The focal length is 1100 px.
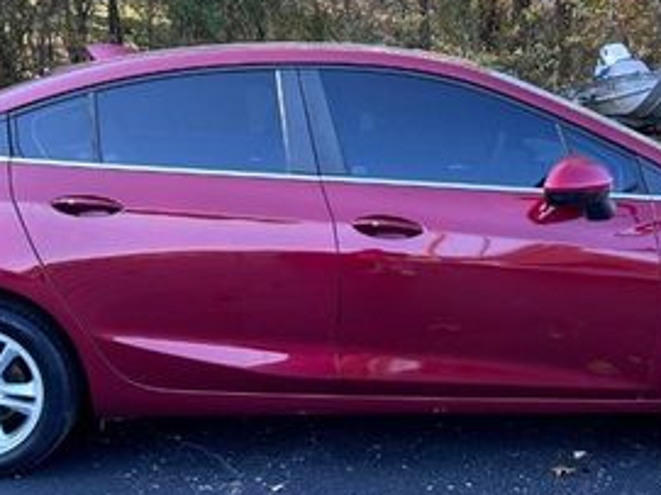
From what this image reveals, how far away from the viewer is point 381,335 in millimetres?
3821

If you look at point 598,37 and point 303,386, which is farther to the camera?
point 598,37

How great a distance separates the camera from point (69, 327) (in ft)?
12.7

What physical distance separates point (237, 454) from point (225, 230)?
0.90m

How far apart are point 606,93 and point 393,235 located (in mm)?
9079

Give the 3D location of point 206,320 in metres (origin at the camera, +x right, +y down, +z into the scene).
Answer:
(-0.43, 0.26, 3.86)

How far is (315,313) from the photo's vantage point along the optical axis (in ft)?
12.5

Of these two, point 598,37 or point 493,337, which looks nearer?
point 493,337

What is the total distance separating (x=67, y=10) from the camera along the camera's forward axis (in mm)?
16146

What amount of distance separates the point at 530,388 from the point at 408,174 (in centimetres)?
87

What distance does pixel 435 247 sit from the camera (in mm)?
3745

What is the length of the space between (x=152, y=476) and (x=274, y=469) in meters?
0.43

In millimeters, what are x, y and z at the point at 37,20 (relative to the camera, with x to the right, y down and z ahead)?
(-4242, -3298, 16191)

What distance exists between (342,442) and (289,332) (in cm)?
61

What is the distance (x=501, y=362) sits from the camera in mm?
3835

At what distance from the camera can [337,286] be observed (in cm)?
378

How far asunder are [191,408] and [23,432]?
1.95ft

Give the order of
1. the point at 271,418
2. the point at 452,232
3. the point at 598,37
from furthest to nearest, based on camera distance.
the point at 598,37 → the point at 271,418 → the point at 452,232

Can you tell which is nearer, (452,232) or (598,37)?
(452,232)

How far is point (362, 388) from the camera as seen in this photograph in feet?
12.8

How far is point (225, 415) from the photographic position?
4.03 metres

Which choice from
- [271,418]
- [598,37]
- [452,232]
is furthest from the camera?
[598,37]

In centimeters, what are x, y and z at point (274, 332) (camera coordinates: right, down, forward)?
(-19, 30, 385)
